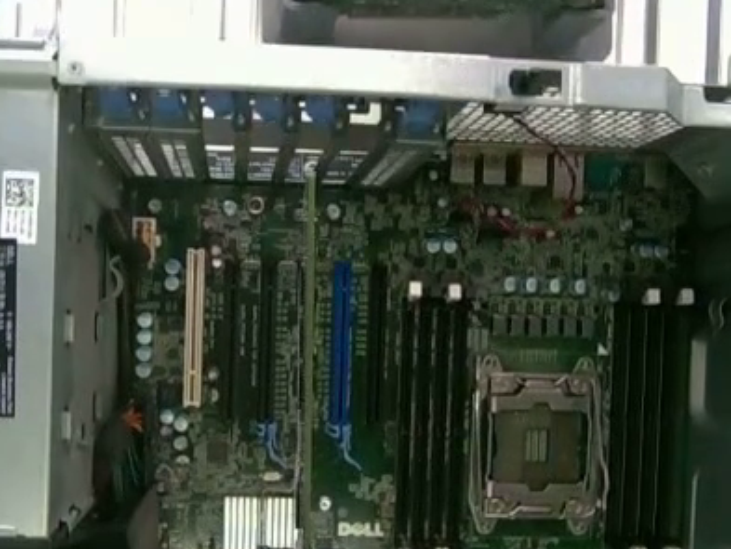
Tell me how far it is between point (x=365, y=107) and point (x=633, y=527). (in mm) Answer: 295 mm.
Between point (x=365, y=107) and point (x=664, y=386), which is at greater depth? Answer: Point (x=664, y=386).
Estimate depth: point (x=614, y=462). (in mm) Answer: 438 mm.
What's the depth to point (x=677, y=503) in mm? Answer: 444 mm.
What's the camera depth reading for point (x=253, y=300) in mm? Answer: 410 mm.
